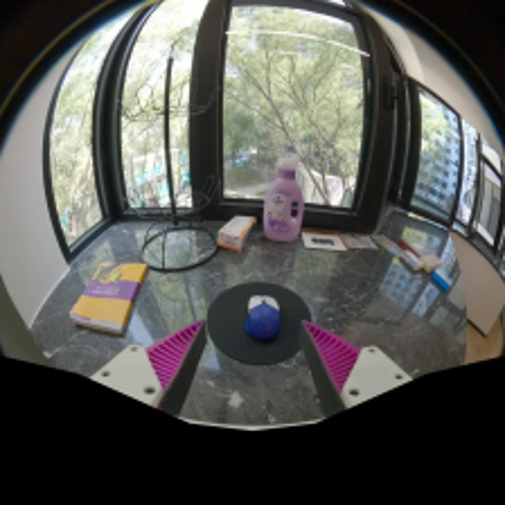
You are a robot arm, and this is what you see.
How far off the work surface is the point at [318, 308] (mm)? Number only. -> 0
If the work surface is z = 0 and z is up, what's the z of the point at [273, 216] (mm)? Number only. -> 89
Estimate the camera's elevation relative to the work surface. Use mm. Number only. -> 327
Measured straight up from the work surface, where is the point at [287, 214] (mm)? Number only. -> 100
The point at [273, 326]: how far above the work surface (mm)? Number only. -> 36
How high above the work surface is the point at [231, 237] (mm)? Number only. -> 43
